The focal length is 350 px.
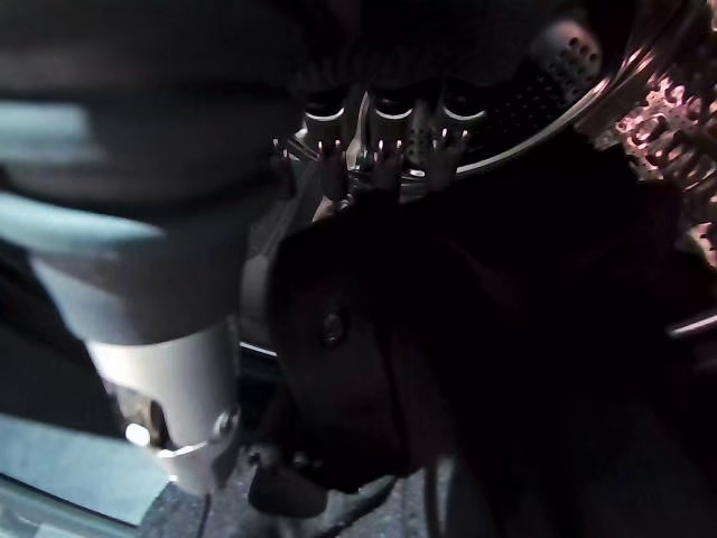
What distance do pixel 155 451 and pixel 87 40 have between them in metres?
0.08

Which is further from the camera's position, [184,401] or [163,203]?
[184,401]

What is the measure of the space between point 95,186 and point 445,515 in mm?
111

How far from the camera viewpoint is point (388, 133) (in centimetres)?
12.7

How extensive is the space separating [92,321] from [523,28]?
96 millimetres

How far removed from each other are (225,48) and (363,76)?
0.04m

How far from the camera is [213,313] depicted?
6.8 centimetres

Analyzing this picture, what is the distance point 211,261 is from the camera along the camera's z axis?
6.1 centimetres

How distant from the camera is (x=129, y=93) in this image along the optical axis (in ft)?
0.14

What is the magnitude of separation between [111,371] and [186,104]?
5.1cm

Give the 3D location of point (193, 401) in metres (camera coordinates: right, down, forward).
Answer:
(-0.031, 0.024, 0.075)

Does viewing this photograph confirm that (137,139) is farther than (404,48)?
No

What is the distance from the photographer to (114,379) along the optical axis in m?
0.07

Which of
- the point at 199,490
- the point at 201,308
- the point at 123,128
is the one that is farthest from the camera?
the point at 199,490

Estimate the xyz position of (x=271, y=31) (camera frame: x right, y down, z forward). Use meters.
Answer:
(-0.009, -0.034, 0.047)

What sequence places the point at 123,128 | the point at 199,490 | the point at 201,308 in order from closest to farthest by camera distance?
the point at 123,128, the point at 201,308, the point at 199,490

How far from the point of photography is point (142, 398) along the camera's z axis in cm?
7.1

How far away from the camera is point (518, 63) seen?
0.08m

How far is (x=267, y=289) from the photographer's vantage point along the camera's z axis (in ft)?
0.40

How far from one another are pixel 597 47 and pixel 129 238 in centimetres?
57.8

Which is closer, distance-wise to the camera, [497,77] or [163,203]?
[163,203]

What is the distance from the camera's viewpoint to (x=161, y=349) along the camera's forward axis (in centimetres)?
6.6

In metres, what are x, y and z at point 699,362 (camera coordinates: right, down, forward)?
(0.150, 0.032, 0.147)
